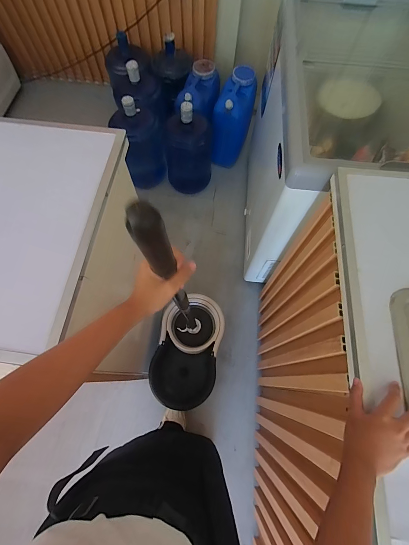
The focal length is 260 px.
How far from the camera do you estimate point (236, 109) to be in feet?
4.646

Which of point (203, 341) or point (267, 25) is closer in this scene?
point (203, 341)

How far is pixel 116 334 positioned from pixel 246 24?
1928mm

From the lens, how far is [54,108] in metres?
2.023

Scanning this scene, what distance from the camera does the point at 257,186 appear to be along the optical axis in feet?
3.936

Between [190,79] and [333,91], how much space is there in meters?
1.064

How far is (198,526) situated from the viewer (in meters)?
0.342

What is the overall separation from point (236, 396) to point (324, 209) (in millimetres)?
951

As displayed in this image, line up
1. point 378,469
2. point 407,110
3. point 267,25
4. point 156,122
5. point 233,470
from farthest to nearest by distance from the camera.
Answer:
point 267,25 > point 156,122 > point 233,470 > point 407,110 > point 378,469

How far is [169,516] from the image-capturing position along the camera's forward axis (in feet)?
1.064

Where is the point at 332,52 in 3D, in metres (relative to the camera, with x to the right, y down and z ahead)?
(0.808, -1.392, 1.678)

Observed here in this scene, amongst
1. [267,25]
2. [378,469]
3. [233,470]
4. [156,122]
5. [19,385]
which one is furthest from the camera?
[267,25]

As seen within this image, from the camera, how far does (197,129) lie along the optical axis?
131.8 cm

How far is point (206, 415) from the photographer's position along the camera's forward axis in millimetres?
1188

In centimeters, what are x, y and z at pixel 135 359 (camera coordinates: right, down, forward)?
(-28.3, 35.5, 108.1)

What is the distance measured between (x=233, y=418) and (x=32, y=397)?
1.096m

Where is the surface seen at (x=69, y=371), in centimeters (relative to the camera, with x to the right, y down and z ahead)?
(-16.0, 11.8, 31.6)

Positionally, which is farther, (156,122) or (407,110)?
(156,122)

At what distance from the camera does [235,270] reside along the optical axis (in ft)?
4.708

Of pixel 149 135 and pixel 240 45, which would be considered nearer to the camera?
pixel 149 135

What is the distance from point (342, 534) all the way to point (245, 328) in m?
1.018

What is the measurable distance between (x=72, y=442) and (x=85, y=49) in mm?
2280

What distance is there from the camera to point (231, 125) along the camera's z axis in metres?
1.438
